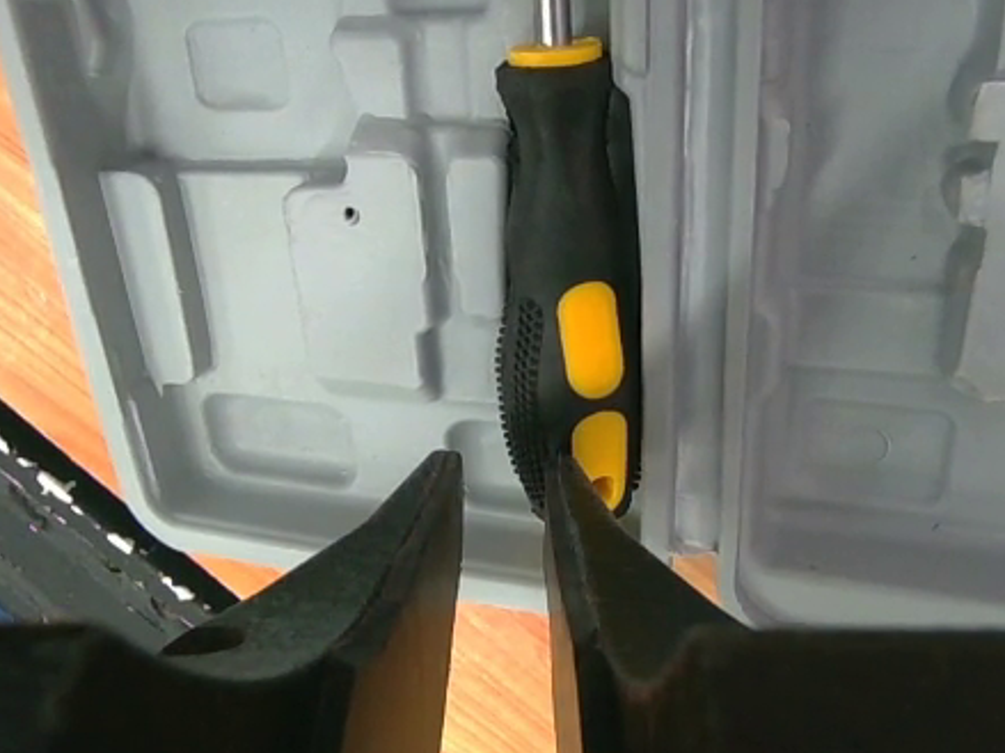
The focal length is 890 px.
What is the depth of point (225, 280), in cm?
17.8
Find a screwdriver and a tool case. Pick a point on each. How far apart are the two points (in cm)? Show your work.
Screwdriver: pixel (571, 376), depth ≈ 14.0 cm
Tool case: pixel (946, 62), depth ≈ 12.6 cm
Difference in the image plane ≈ 7.0 cm
Depth difference = 14.0 - 12.6 = 1.4 cm
Total distance = sqrt(difference in the image plane^2 + depth difference^2) = sqrt(7.0^2 + 1.4^2) = 7.1 cm
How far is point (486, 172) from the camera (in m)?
0.144
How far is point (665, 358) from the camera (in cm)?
14.1
